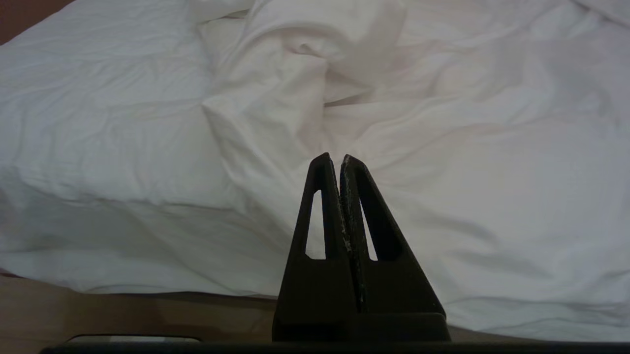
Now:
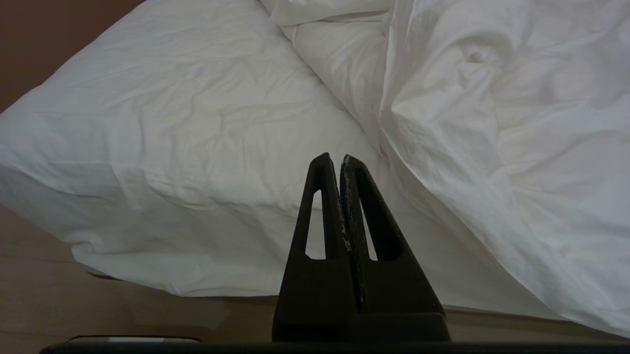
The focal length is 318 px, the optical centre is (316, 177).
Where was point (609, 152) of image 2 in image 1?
[464, 145]
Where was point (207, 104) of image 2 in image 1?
[98, 102]
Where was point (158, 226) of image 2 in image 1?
[49, 223]
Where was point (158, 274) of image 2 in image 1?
[62, 271]
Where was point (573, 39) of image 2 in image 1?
[485, 34]
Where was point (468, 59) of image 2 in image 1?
[298, 50]
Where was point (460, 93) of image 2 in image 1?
[274, 85]
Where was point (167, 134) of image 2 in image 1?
[47, 132]
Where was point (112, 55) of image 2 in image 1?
[19, 53]
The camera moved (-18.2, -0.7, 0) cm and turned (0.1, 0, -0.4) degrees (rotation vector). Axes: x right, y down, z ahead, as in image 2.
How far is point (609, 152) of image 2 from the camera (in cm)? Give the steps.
Match in image 1: (464, 145)
Lens distortion: small
With the camera's turn undone = (464, 145) rotated by (-0.1, 0, 0.4) degrees = (464, 147)
Parallax in x = 464 − 609 = -145 px
Pixels from centre = 464 − 316 = 148 px
Depth = (focal length × move right − pixels from centre × move ahead) / parallax = (318 × (-18.2) − 148 × 0) / (-145) = (-5787.6 − 0) / (-145) = -5787.6 / (-145) = 39.9 cm
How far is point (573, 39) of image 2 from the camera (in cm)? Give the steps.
Match in image 1: (485, 34)
Lens distortion: small
With the camera's turn undone = (485, 34) rotated by (-0.1, 0, 0.4) degrees = (486, 36)
Parallax in x = 486 − 573 = -87 px
Pixels from centre = 486 − 316 = 170 px
Depth = (focal length × move right − pixels from centre × move ahead) / parallax = (318 × (-18.2) − 170 × 0) / (-87) = (-5787.6 − 0) / (-87) = -5787.6 / (-87) = 66.5 cm
